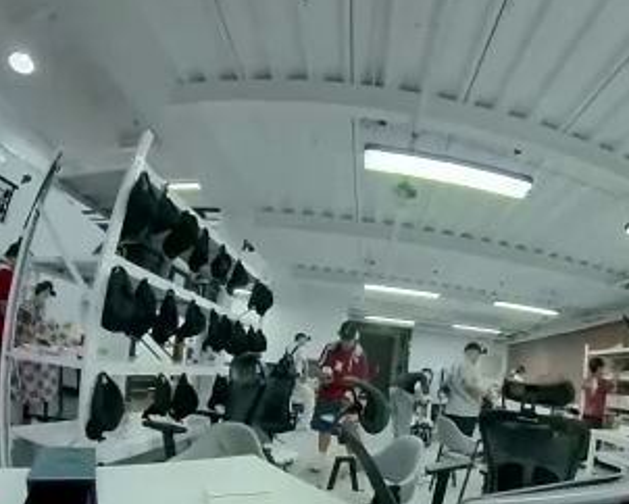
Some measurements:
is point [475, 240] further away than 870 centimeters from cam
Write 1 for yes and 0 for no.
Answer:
0
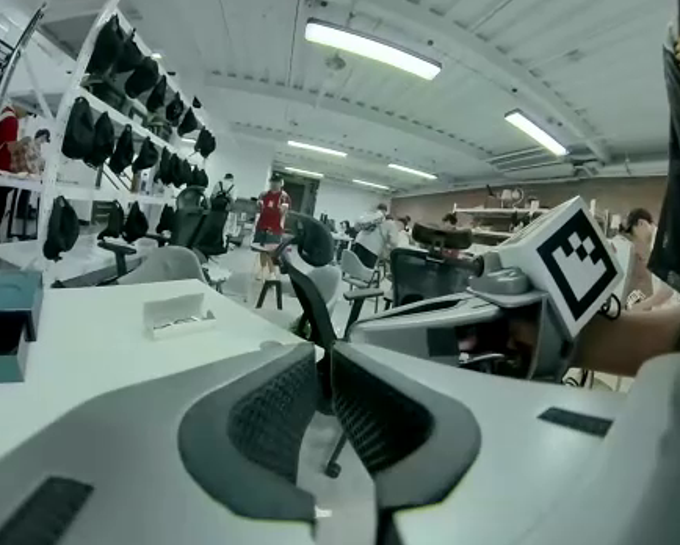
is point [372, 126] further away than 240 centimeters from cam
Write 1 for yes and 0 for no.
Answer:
1
